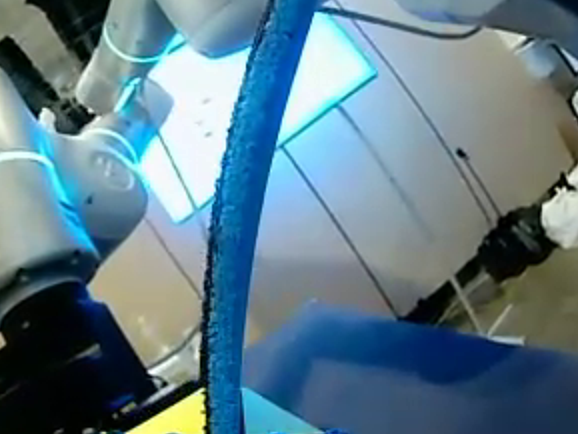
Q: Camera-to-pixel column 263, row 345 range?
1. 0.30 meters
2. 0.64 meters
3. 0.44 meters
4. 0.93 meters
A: 4
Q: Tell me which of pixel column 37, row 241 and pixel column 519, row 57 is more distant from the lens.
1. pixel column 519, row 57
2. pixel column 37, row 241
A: 1
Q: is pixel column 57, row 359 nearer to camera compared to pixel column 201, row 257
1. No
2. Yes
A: 2
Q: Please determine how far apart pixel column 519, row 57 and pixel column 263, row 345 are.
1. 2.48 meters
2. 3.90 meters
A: 1
